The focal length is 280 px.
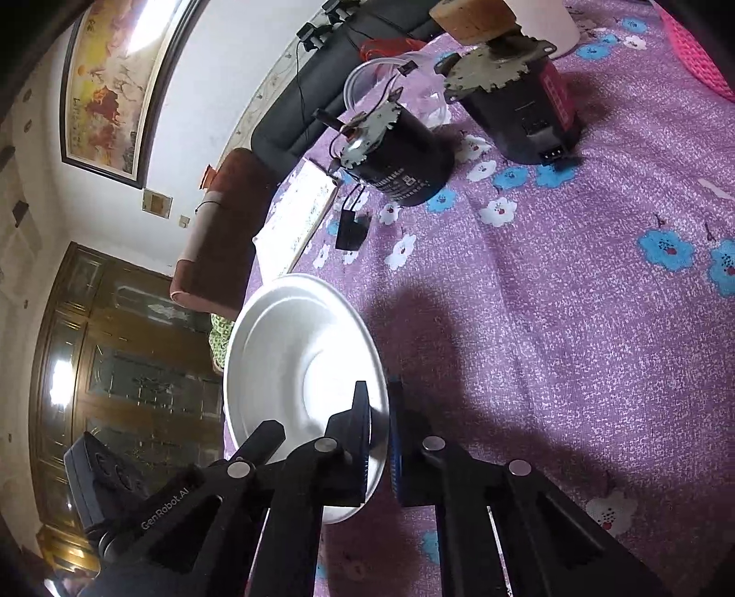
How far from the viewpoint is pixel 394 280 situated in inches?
6.84

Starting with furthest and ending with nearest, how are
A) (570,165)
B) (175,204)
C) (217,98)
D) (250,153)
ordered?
(175,204) → (250,153) → (217,98) → (570,165)

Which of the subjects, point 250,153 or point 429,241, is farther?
point 250,153

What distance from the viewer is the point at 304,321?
167mm

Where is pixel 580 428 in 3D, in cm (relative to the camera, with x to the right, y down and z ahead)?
(7.3, 4.0, 7.5)

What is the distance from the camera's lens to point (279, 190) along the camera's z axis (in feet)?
1.583

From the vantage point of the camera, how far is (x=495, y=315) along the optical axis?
0.116 m

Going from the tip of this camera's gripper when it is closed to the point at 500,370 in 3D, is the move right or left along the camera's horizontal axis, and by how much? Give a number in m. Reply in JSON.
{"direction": "right", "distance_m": 0.051}

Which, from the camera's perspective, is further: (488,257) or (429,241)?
(429,241)

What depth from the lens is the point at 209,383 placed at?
2.721 meters

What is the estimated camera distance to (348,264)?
220 millimetres

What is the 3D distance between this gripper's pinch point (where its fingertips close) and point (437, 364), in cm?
3.2

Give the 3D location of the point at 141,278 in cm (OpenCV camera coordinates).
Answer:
(-266.0, -43.4, 239.0)

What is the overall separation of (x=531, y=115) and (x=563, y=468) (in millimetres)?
144

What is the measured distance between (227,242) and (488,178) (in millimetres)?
1341

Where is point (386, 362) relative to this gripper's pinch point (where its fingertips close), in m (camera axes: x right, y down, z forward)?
(0.005, -0.011, 0.029)

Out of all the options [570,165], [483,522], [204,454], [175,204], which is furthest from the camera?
[204,454]

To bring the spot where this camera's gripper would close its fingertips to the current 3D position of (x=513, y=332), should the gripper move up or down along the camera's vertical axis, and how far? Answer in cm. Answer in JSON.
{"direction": "up", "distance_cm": 3.0}

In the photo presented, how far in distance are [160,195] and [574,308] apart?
2570mm

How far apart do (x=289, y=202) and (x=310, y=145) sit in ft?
3.205

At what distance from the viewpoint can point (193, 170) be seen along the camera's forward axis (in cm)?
148.5

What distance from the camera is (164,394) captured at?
2304mm

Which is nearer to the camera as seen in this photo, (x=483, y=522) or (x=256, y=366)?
(x=483, y=522)

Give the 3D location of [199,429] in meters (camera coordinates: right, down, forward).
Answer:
(-1.902, 1.227, 2.467)

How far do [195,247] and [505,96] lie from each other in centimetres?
135.0

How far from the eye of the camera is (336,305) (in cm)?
11.7

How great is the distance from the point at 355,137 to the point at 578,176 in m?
0.134
